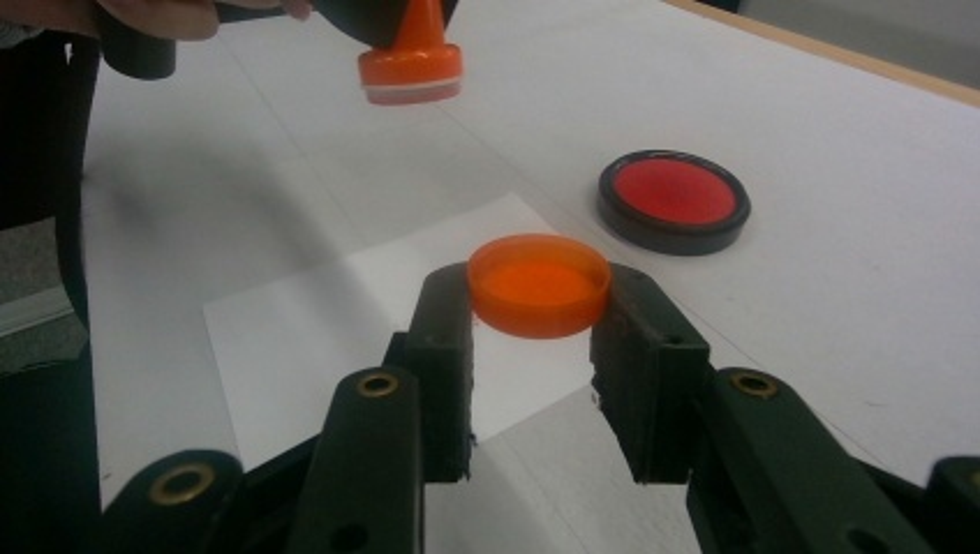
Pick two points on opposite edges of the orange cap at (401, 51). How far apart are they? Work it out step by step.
Real size ≈ 2.1 cm
Edge pixels: (368, 51), (458, 51)
Apparent size = 458 - 368 = 90 px
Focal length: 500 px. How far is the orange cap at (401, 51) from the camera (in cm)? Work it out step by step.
Depth = focal length × real size / apparent size = 500 × 2.1 / 90 = 11.7 cm
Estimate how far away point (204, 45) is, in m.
0.383
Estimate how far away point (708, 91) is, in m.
0.339
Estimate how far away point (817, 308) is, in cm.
19.7
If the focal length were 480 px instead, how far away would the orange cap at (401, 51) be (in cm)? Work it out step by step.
Depth = focal length × real size / apparent size = 480 × 2.1 / 90 = 11.2 cm
